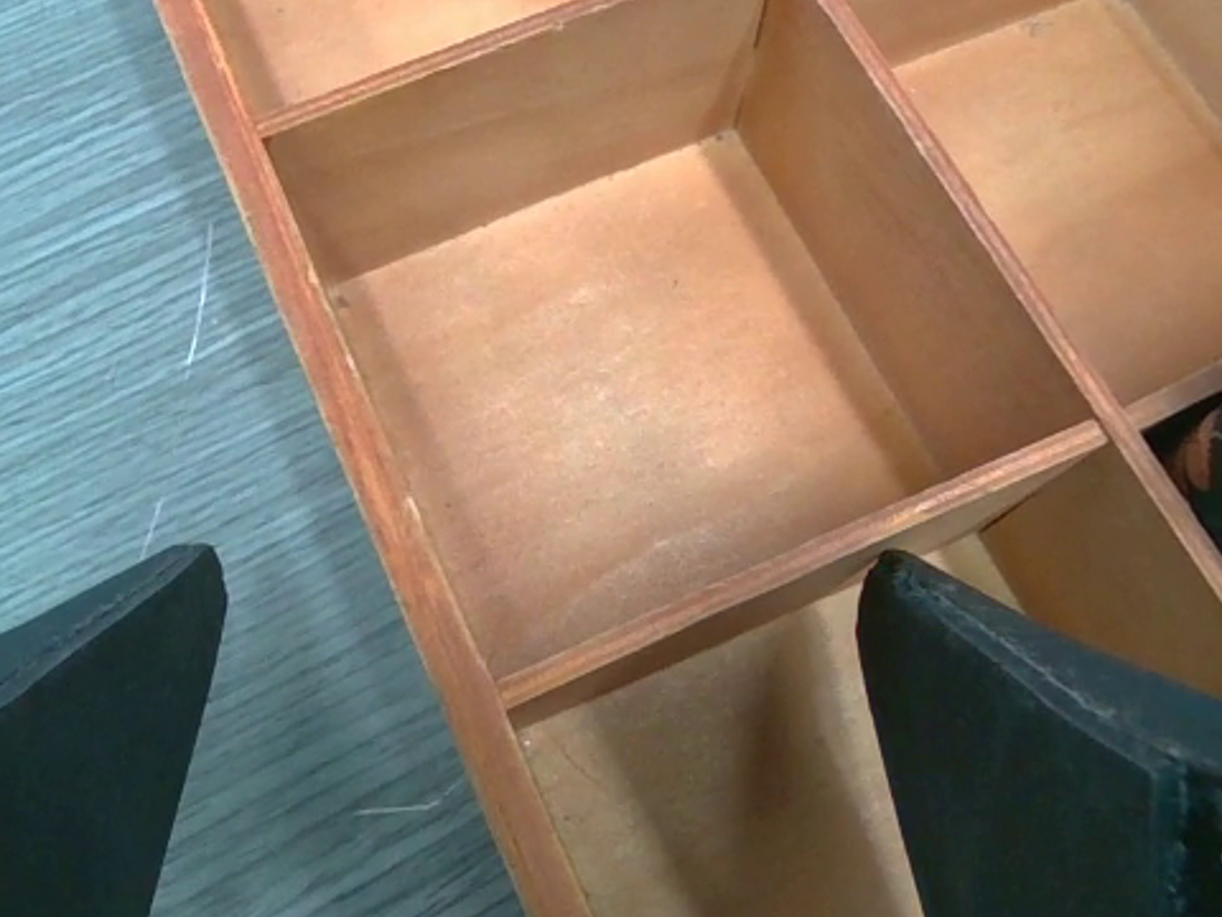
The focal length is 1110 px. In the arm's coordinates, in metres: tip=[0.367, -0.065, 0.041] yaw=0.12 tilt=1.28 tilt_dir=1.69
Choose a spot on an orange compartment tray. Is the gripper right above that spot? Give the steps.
Orange compartment tray: pixel (324, 327)
Spot straight below the gripper: (535, 617)
Error right in the image ≈ -0.024 m
Error up in the image ≈ 0.024 m
Image right, in the arm's axes = (cos(yaw), sin(yaw)) = (cos(0.12), sin(0.12)) = (0.993, 0.120)
Image up, in the arm's axes = (-sin(yaw), cos(yaw)) = (-0.120, 0.993)
Move = error right · image right + error up · image up = -0.024 · (0.993, 0.120) + 0.024 · (-0.120, 0.993) = (-0.027, 0.021) m
Goal = tip + move = (0.367, -0.065) + (-0.027, 0.021) = (0.340, -0.044) m
Distance to move = √((-0.027)² + 0.021²) = 0.034 m
Lined up (within 0.02 m)? 0.034 ≥ 0.02, so no
